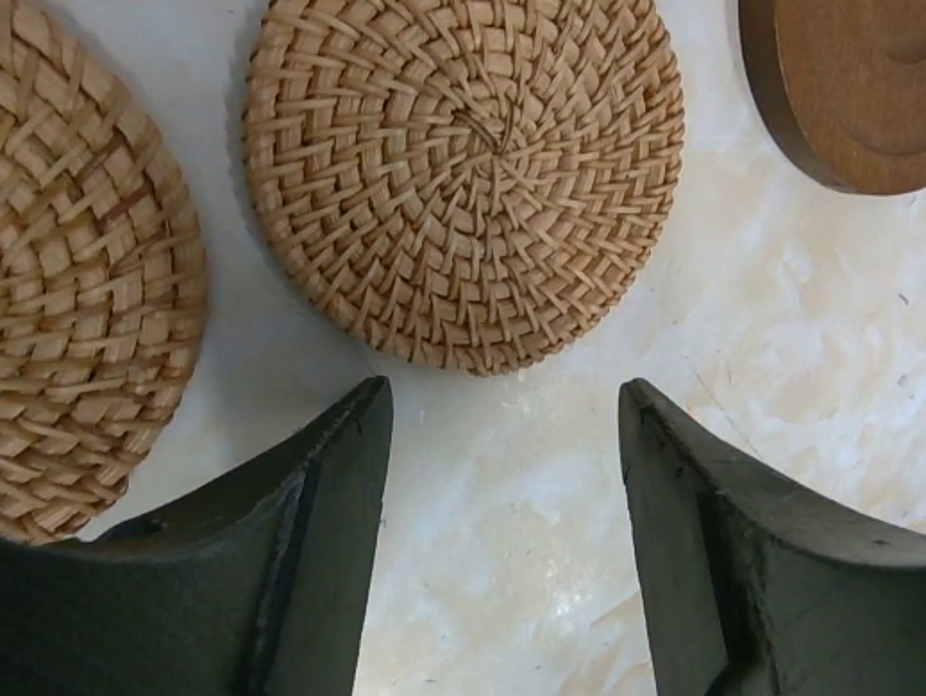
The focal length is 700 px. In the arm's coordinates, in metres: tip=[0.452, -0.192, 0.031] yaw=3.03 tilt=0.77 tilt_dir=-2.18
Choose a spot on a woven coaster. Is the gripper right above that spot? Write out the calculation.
Woven coaster: pixel (465, 108)
Going straight down, the gripper lands at: (485, 382)
Gap right in the picture ≈ -0.006 m
Gap up in the picture ≈ 0.060 m
Picture right, in the arm's axes = (cos(yaw), sin(yaw)) = (cos(3.03), sin(3.03)) = (-0.994, 0.111)
Picture up, in the arm's axes = (-sin(yaw), cos(yaw)) = (-0.111, -0.994)
Move = gap right × picture right + gap up × picture up = -0.006 × (-0.994, 0.111) + 0.060 × (-0.111, -0.994) = (-0.001, -0.060) m
Target = tip + move = (0.452, -0.192) + (-0.001, -0.060) = (0.451, -0.252) m
Distance to move = √((-0.001)² + (-0.060)²) = 0.060 m
Lined up (within 0.02 m)? 0.060 ≥ 0.02, so no
